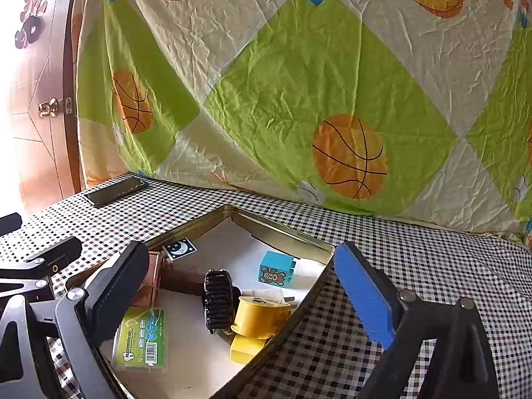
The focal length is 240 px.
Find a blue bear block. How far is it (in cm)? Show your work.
Location: (275, 272)
Opposite edges: (259, 265), (293, 273)
Size in the image = √((293 - 259)² + (273 - 265)²) = 35 px
Real size ≈ 4.2 cm
Distance from the camera = focal length · real size / size in the image = 240 · 4.2 / 35 = 28.8 cm
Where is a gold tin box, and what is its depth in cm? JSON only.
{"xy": [277, 233], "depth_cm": 35.0}
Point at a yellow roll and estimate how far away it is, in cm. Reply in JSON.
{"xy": [262, 316], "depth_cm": 17.8}
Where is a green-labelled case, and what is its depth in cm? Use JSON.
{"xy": [140, 339], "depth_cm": 16.6}
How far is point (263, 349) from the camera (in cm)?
15.7
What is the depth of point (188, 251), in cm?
29.5
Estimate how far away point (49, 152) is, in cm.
68.7
